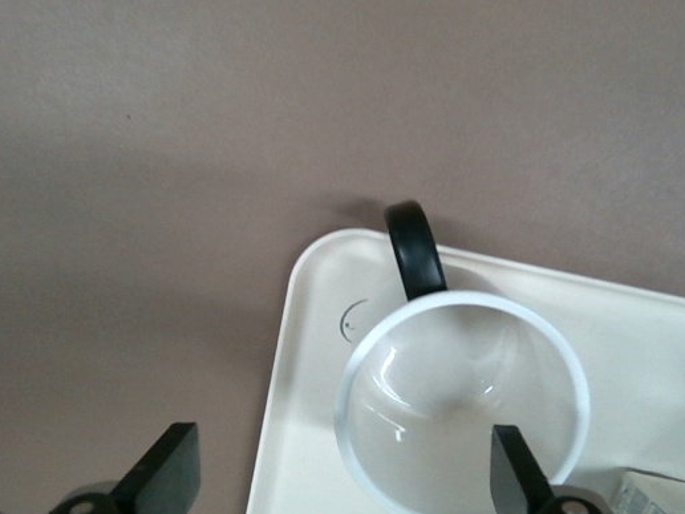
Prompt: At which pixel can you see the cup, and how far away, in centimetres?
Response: (458,413), 27.5 centimetres

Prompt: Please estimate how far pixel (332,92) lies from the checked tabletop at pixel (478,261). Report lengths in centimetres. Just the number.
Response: Checked tabletop not visible.

